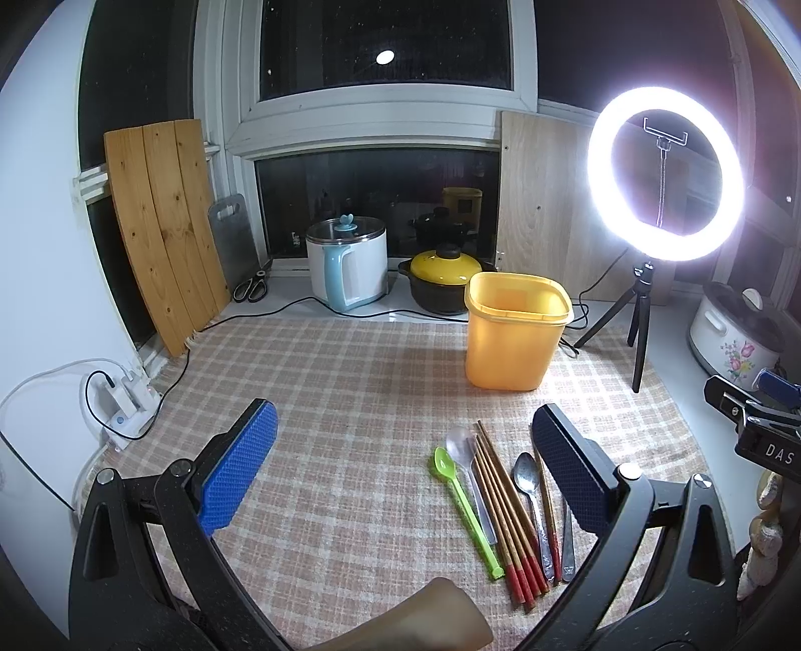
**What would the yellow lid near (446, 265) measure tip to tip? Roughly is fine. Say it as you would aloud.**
Fourteen centimetres

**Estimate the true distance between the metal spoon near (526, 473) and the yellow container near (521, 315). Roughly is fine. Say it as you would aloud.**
Nineteen centimetres

